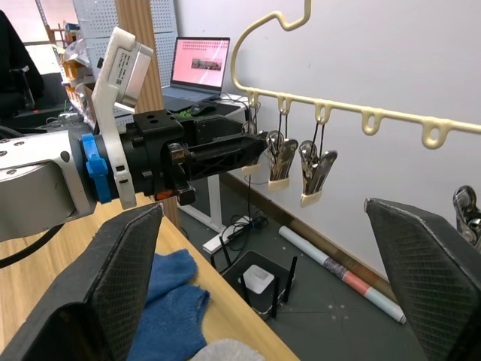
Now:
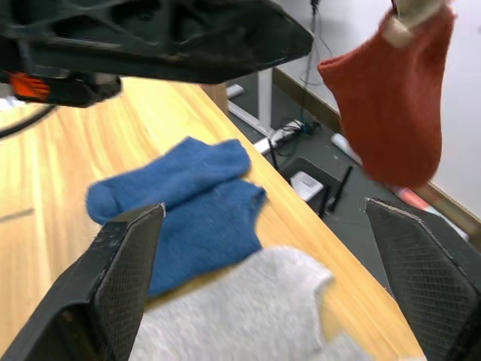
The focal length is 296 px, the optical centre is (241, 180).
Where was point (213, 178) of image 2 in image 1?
[166, 285]
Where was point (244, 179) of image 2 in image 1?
[192, 284]
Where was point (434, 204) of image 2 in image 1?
[374, 285]
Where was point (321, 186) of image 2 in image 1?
[272, 277]
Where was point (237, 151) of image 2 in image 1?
[185, 259]
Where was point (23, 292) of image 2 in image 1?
out of view
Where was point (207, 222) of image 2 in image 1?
[161, 325]
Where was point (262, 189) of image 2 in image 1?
[207, 292]
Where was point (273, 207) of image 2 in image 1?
[217, 306]
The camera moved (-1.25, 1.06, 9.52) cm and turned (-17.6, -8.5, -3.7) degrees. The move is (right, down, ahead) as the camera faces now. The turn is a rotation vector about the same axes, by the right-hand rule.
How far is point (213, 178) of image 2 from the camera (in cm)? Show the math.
In image 1: (166, 285)
Lens distortion: small
Without the rotation = (166, 285) rotated by (17.6, 8.5, 3.7) degrees = (211, 185)
Disparity in y = 185 − 178 = 7 px, too small to triangulate
Depth by eye ≈ 31.6 cm
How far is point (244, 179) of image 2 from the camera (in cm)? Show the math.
In image 1: (192, 284)
Lens distortion: small
Without the rotation = (192, 284) rotated by (17.6, 8.5, 3.7) degrees = (235, 187)
Disparity in x = 235 − 244 = -9 px, too small to triangulate
Depth by eye ≈ 32.9 cm
